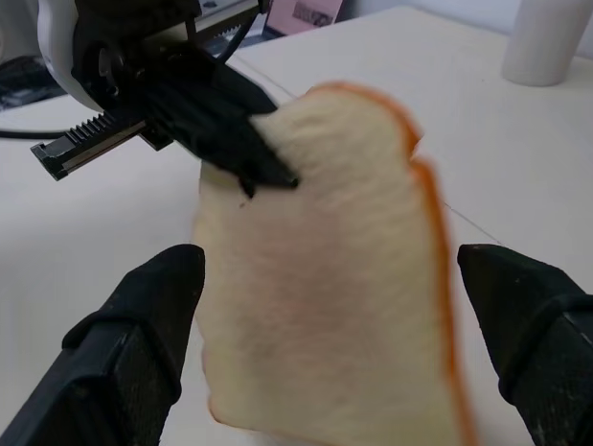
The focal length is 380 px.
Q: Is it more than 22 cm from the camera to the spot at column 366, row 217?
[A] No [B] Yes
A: [A] No
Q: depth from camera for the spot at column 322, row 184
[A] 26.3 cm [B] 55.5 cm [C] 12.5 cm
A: [C] 12.5 cm
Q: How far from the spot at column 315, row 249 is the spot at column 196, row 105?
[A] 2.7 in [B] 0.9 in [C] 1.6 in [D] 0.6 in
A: [A] 2.7 in
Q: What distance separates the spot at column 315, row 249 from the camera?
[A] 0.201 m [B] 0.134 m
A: [B] 0.134 m
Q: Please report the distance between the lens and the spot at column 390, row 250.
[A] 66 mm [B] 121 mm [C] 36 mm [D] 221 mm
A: [B] 121 mm
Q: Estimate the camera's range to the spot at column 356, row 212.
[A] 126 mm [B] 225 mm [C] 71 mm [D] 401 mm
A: [A] 126 mm
